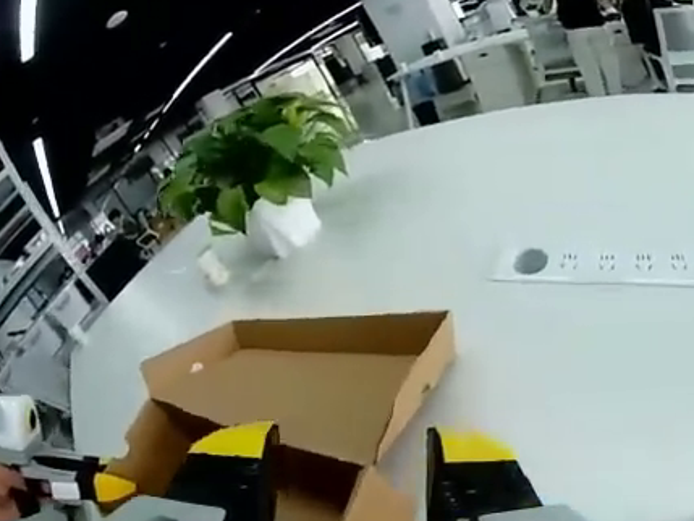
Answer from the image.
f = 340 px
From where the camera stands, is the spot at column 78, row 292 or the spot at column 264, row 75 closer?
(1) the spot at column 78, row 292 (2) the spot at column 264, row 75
1
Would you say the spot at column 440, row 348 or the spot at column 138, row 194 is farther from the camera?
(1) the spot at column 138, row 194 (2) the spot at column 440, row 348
1
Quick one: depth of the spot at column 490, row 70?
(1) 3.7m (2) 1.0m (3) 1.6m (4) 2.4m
4
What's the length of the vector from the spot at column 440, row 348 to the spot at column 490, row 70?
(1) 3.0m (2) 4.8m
1
